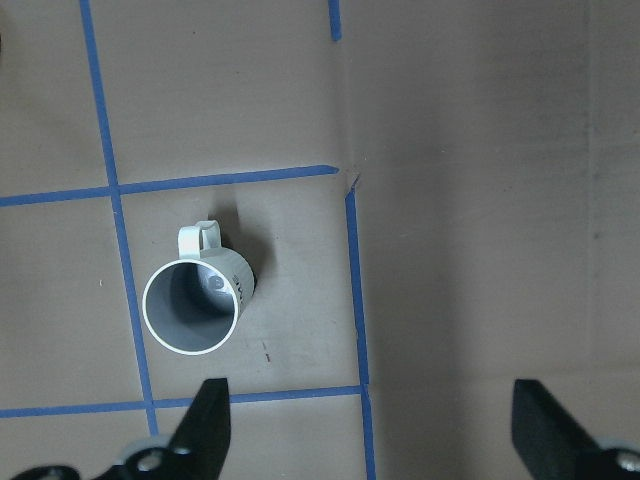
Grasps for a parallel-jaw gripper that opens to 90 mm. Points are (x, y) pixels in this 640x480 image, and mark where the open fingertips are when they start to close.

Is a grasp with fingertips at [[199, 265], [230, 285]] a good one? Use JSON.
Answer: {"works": false, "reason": "too_narrow"}

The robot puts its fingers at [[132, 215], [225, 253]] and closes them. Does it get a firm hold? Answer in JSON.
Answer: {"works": false, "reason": "finger_hits_object"}

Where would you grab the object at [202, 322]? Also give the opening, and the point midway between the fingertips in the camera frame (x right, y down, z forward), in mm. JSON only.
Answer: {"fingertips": [[164, 259], [248, 314]], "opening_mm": 90, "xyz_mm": [-110, 43, 423]}

